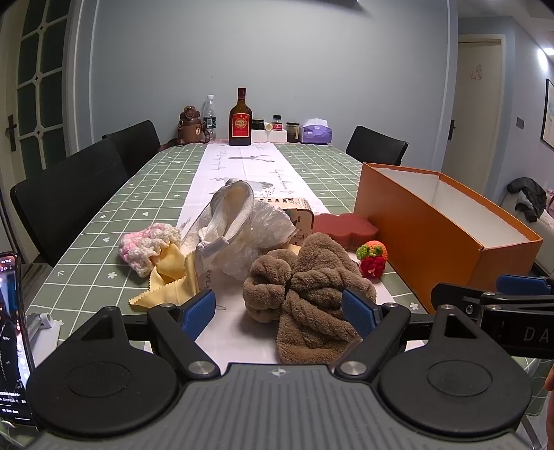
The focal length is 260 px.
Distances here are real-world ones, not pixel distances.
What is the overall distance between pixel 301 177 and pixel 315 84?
0.73 metres

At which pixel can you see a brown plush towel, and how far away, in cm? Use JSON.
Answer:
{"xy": [307, 287], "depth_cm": 23.5}

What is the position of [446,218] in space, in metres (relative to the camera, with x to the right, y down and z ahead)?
(0.194, -0.015, 0.255)

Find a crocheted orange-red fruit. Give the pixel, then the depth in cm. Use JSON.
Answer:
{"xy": [372, 251], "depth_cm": 33.3}

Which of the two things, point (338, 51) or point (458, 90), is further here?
point (458, 90)

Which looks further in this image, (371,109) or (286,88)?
(371,109)

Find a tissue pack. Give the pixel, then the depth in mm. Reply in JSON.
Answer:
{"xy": [317, 129], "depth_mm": 1177}

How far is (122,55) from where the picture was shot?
864 millimetres

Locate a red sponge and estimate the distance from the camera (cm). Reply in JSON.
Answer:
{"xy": [342, 225], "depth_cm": 40.3}

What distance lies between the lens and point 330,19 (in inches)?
37.83

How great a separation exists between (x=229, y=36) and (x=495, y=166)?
2461mm

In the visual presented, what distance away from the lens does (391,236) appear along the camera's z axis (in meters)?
0.37

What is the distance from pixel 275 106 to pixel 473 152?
2248mm

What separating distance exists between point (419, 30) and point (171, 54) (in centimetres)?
139.9

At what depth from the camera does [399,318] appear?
88 mm

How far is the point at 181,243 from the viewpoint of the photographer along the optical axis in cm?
33.9

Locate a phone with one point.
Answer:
(13, 332)

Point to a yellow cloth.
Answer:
(170,280)

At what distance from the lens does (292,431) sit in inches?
1.58

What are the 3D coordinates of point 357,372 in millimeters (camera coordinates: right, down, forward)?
(21, 37, 58)

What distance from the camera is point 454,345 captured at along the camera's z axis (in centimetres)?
6.0

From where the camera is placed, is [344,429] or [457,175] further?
[457,175]

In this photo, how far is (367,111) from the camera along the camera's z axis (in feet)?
4.10
